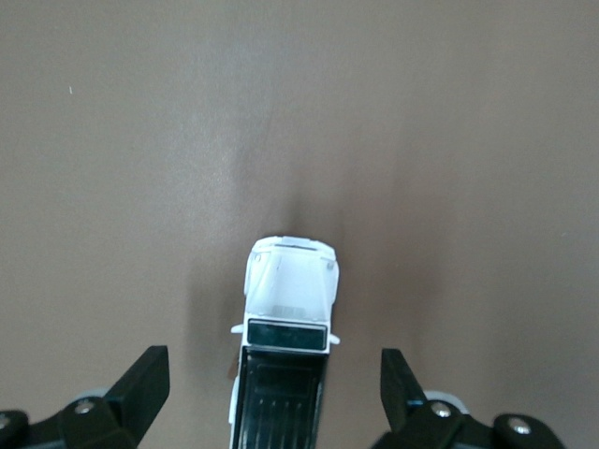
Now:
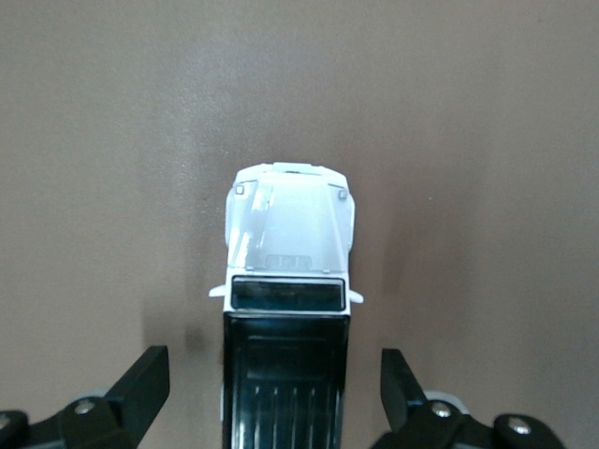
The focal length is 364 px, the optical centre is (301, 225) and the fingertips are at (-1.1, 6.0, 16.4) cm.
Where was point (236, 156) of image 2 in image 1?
[255, 224]
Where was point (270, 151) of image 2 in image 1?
[281, 222]
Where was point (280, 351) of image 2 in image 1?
[279, 375]
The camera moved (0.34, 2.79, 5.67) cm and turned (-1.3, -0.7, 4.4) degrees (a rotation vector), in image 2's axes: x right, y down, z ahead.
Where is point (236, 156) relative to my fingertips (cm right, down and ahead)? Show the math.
Same point in image 1: (255, 224)
Lens distortion: small
With the camera's turn undone = (255, 224) rotated by (1.3, 0.7, -4.4) degrees = (259, 219)
Parallax in y = 219 − 156 = 63 px
Pixels from centre = 219 − 225 = -6 px
Depth = (focal length × move down − pixels from centre × move ahead) / parallax = (364 × 2.79 − (-6) × 5.67) / 63 = (1015.56 − (-34.02)) / 63 = 1049.58 / 63 = 16.7 cm
Right of the camera = (x − centre x) × depth / focal length = (236 − 301) × 16.7 / 364 = -3.0 cm
Down from the camera = (y − centre y) × depth / focal length = (156 − 225) × 16.7 / 364 = -3.2 cm
From the fingertips = (right, down, depth) − fingertips = (-3.0, -3.2, 16.7) − (-1.1, 6.0, 16.4) = (-1.9, -9.2, 0.3) cm
Between the fingers? no
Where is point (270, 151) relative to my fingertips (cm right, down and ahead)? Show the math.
Same point in image 1: (281, 222)
Lens distortion: small
With the camera's turn undone = (281, 222) rotated by (1.3, 0.7, -4.4) degrees = (285, 215)
Parallax in y = 215 − 151 = 64 px
Pixels from centre = 215 − 225 = -10 px
Depth = (focal length × move down − pixels from centre × move ahead) / parallax = (364 × 2.79 − (-10) × 5.67) / 64 = (1015.56 − (-56.7)) / 64 = 1072.26 / 64 = 16.8 cm
Right of the camera = (x − centre x) × depth / focal length = (270 − 301) × 16.8 / 364 = -1.4 cm
Down from the camera = (y − centre y) × depth / focal length = (151 − 225) × 16.8 / 364 = -3.4 cm
From the fingertips = (right, down, depth) − fingertips = (-1.4, -3.4, 16.8) − (-1.1, 6.0, 16.4) = (-0.3, -9.4, 0.4) cm
Between the fingers? no
